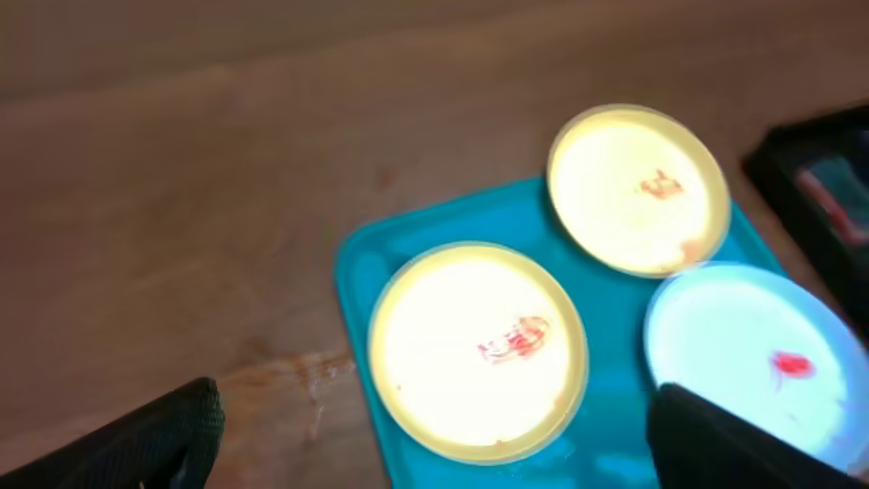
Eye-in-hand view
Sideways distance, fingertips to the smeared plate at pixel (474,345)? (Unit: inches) right 1.3 inches
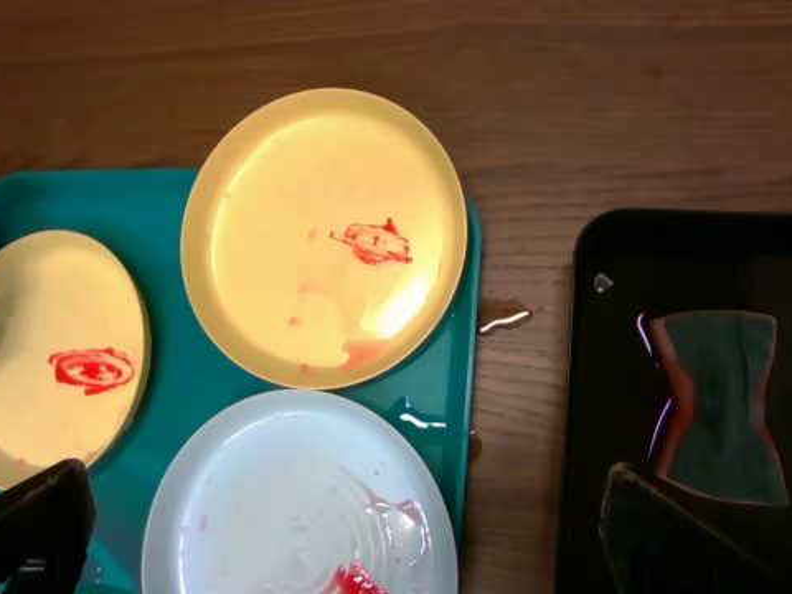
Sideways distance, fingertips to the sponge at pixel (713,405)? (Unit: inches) right 7.5 inches
